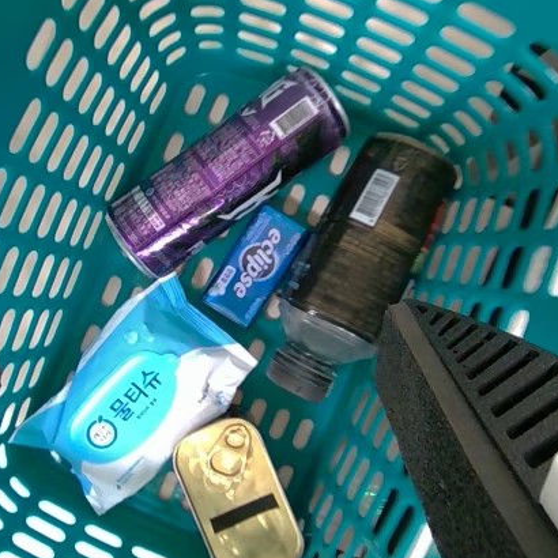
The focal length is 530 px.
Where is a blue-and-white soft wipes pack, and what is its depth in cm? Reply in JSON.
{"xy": [162, 372], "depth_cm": 32.3}
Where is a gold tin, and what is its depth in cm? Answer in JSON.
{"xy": [222, 464], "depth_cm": 32.2}
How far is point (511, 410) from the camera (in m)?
0.080
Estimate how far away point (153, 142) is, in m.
0.367
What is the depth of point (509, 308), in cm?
23.5
